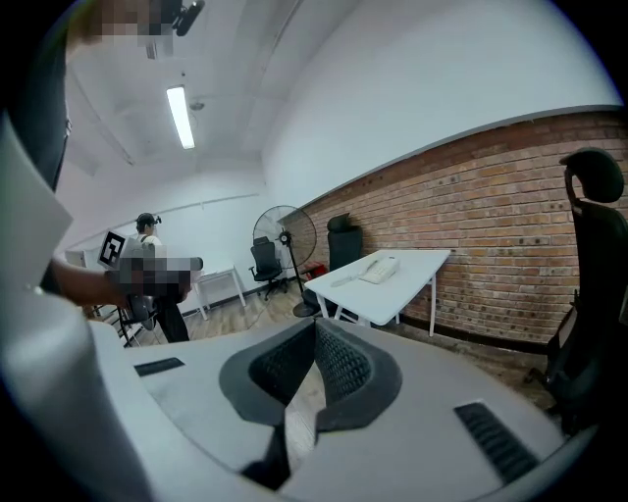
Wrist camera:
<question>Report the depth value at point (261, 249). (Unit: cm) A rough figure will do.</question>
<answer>296 cm</answer>
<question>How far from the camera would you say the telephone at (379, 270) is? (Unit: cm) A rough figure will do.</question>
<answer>74 cm</answer>
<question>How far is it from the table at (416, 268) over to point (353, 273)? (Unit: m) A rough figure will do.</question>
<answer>0.37 m</answer>
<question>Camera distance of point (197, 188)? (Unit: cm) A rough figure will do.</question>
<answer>254 cm</answer>
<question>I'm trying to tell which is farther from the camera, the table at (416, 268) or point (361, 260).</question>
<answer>point (361, 260)</answer>
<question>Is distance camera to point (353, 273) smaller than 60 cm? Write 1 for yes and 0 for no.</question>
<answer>0</answer>
